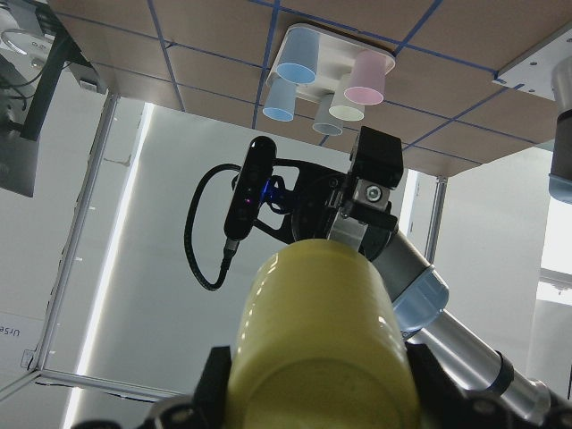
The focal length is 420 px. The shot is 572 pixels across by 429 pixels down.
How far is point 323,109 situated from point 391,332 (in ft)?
3.12

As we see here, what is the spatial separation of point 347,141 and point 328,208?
43.34 inches

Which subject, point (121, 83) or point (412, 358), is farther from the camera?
point (121, 83)

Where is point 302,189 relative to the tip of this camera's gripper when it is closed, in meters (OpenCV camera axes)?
(0.000, -0.077, 0.163)

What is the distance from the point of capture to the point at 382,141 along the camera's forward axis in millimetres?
241

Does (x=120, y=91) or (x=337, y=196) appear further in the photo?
(x=120, y=91)

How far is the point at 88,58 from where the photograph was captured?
3.748ft

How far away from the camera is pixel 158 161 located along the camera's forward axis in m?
2.49

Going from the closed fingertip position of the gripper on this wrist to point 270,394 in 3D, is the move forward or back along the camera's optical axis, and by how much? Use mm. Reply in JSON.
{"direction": "back", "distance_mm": 40}

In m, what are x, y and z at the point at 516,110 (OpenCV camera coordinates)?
(0.500, -0.229, 0.910)

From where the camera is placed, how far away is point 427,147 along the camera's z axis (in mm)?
1256

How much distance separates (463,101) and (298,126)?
1.755 ft

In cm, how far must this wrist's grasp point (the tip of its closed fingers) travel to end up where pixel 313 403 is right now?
4.2

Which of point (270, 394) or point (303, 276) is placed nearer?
point (270, 394)

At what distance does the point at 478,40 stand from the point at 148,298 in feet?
7.37

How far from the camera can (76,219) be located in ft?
4.27

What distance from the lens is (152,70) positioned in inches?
44.29

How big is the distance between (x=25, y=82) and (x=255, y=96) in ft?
2.11

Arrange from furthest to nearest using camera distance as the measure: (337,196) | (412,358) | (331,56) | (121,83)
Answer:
(121,83)
(331,56)
(337,196)
(412,358)

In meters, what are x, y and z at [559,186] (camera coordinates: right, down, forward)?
(0.434, -0.045, 0.661)

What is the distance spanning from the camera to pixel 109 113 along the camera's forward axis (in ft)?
4.45

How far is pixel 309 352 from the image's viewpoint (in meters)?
0.12

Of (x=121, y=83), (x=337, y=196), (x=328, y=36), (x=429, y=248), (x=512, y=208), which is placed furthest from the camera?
(x=512, y=208)

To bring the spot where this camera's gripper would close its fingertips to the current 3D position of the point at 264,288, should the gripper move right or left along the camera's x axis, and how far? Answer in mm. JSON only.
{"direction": "left", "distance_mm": 21}

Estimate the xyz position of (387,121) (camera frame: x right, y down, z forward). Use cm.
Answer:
(27.0, -25.2, 113.0)

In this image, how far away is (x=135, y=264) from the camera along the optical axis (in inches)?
96.81

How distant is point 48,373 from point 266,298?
1467 mm
